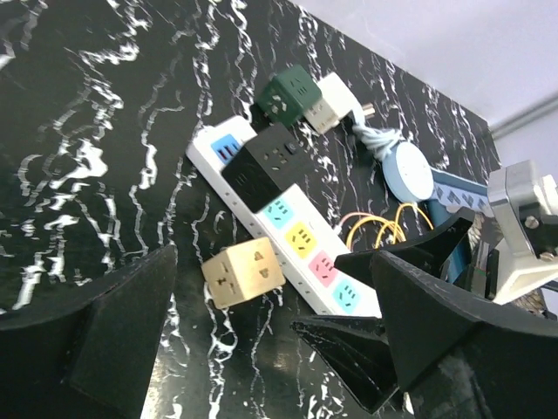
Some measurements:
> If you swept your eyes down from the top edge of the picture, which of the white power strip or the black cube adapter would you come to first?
the black cube adapter
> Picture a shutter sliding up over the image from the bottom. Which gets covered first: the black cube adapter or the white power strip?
the white power strip
